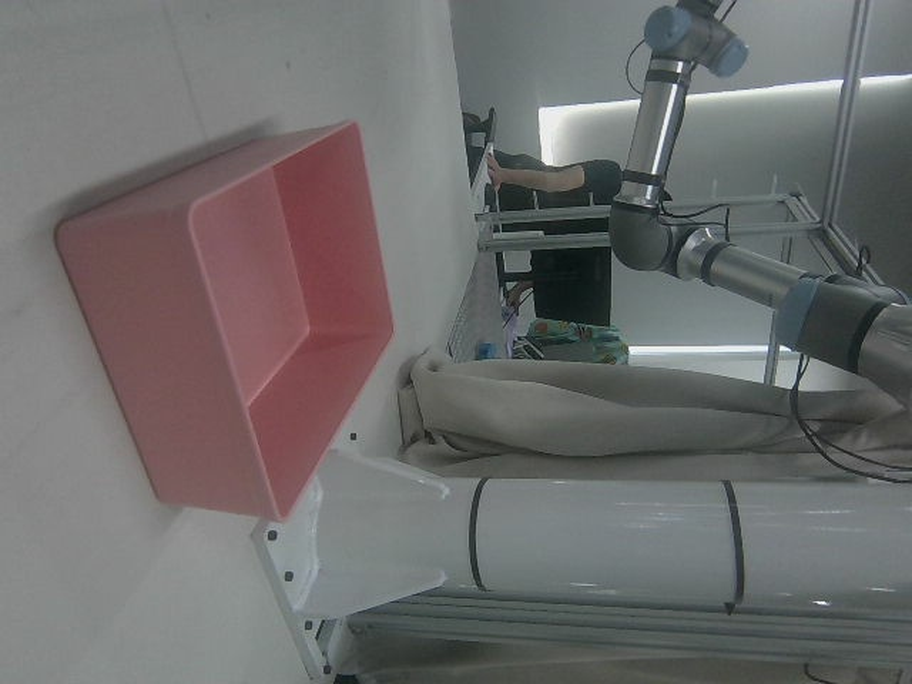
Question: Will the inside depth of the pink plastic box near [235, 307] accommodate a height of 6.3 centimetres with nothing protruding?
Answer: Yes

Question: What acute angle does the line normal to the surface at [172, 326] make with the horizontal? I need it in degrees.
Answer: 4

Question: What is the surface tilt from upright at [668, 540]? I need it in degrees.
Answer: 2

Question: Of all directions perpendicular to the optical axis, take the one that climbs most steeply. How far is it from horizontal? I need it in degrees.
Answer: 78

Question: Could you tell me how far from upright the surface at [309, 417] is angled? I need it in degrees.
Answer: 0

